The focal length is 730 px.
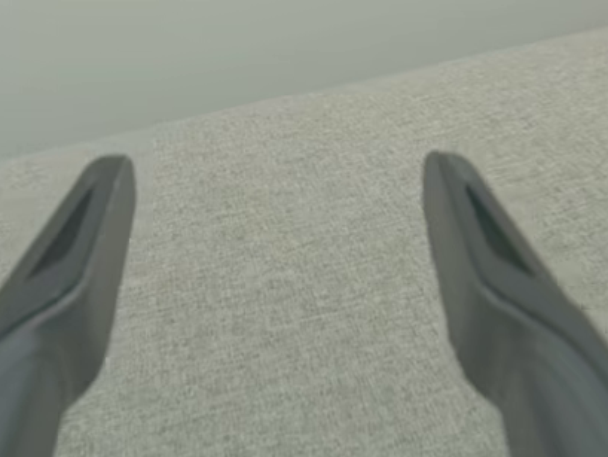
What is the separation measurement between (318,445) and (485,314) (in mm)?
128

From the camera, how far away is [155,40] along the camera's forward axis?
56.8cm

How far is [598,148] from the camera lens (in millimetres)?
290

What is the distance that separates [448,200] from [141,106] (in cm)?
54.1

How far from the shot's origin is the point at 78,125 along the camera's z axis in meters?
0.602

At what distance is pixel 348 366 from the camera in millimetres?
219

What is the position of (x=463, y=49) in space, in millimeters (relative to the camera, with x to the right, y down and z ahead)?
(141, -160, 640)

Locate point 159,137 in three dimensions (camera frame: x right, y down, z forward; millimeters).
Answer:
(-71, -45, 352)

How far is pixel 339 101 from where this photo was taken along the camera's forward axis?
35.5cm

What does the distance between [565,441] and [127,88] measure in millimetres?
565

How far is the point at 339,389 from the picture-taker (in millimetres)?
213

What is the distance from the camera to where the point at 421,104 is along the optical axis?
0.338m

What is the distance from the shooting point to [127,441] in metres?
0.206

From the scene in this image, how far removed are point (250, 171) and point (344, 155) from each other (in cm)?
4.0

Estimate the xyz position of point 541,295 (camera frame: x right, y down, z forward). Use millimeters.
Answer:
(25, 7, 80)

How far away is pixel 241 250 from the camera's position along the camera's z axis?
0.264 meters
